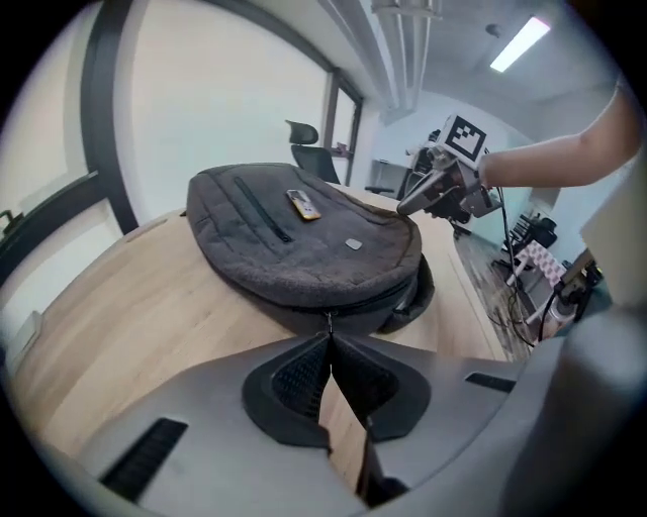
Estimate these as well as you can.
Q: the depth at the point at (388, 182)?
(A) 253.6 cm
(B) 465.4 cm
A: (A) 253.6 cm
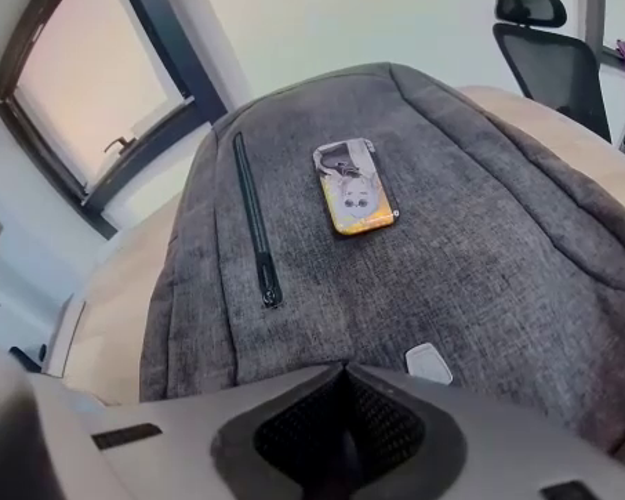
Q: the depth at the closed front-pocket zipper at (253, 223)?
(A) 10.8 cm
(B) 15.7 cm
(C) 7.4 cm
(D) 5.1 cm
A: (B) 15.7 cm
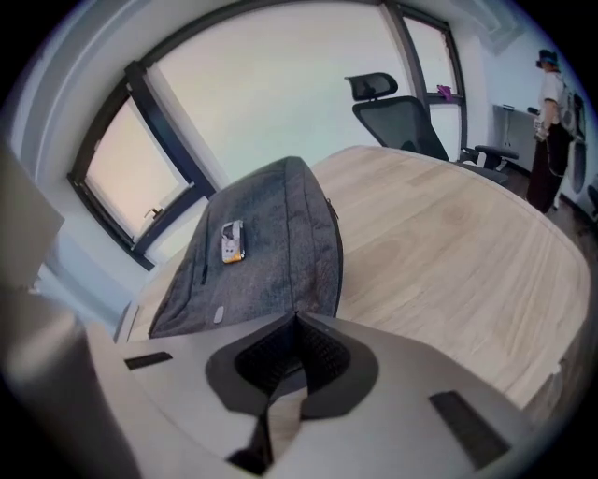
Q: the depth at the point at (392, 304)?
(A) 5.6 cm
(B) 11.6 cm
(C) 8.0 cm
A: (B) 11.6 cm
